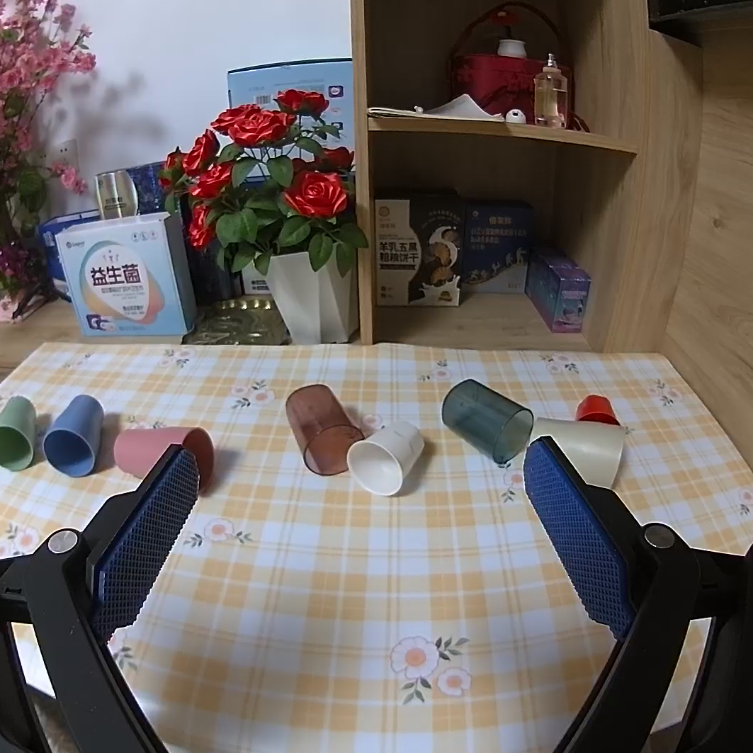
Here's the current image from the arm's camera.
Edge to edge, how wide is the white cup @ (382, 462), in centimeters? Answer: About 5.7 cm.
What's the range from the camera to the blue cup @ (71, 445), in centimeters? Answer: About 46.9 cm.
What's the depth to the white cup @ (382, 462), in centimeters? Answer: About 44.1 cm.
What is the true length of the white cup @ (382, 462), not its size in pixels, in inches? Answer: About 3.2 in.
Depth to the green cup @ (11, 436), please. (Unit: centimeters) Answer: About 46.3 cm.
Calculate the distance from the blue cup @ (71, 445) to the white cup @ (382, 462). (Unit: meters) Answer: About 0.398 m.
